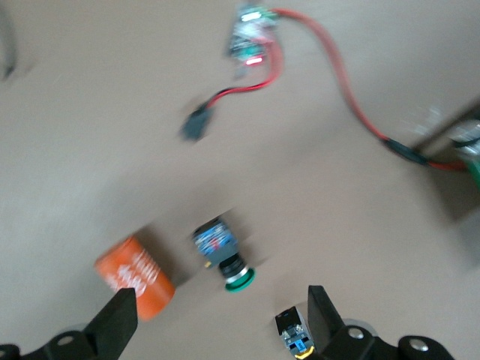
I'm curious how wide the black connector at <193, 127> is. Report lengths in centimetres. -> roughly 1.9 centimeters
The black connector at <193, 127>: how long? Report lengths in centimetres. -> Maybe 4.2 centimeters.
Estimate the camera's range to the orange cylinder at <125, 266>. Report lengths in centimetres. -> I'd say 28.9 centimeters.
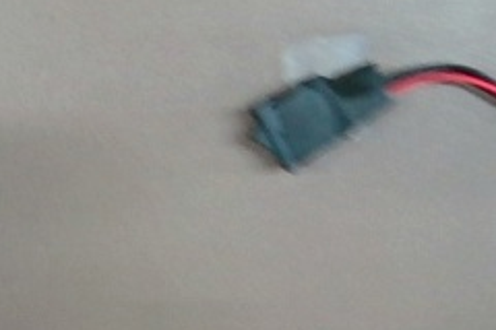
Estimate the camera's range to the black connector at <319, 112>. Report lengths in centimetres. -> I'd say 22.0 centimeters.
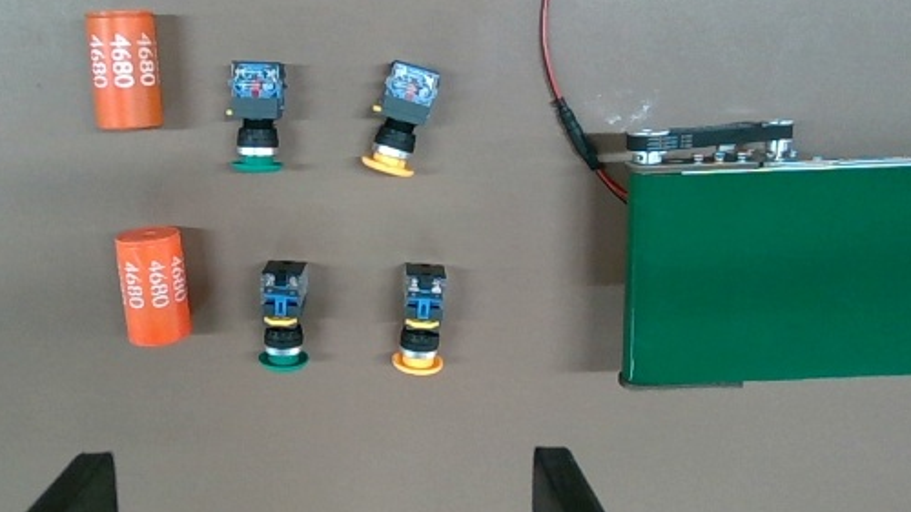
Estimate the camera's range to the orange cylinder at <122, 35>. Report lengths in centimetres. -> I'd say 47.2 centimeters.
